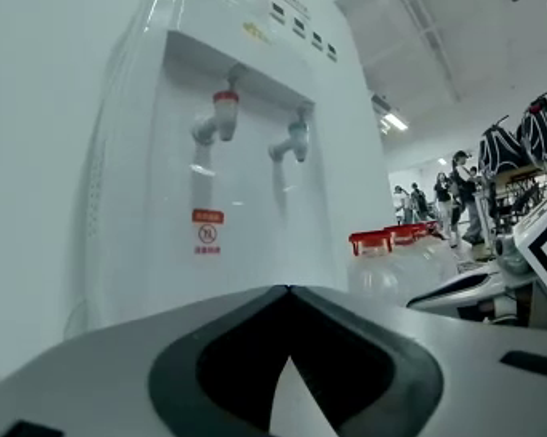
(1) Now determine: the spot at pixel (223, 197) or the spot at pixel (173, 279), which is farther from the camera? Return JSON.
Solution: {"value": "spot at pixel (223, 197)"}
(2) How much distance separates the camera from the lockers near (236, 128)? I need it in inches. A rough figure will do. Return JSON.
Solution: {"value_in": null}
